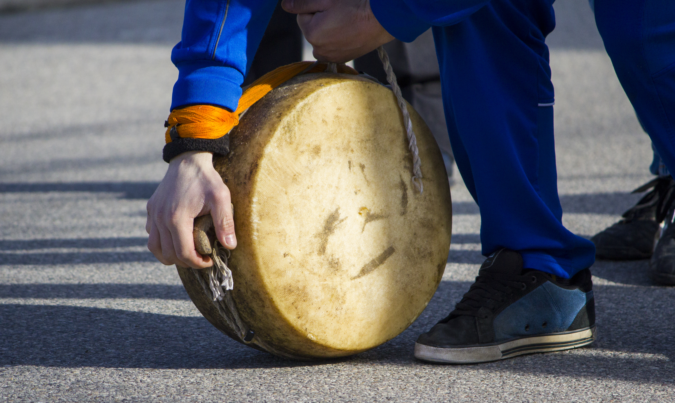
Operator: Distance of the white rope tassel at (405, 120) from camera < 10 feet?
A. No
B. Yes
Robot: B
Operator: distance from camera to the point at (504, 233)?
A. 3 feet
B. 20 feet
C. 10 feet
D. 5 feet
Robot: D
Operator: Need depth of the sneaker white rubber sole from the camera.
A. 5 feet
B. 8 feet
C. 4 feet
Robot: A
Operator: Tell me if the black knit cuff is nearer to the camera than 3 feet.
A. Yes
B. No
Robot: B
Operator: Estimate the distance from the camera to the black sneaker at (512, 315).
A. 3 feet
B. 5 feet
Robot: B
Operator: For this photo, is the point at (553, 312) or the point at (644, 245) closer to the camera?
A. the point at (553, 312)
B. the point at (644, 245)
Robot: A
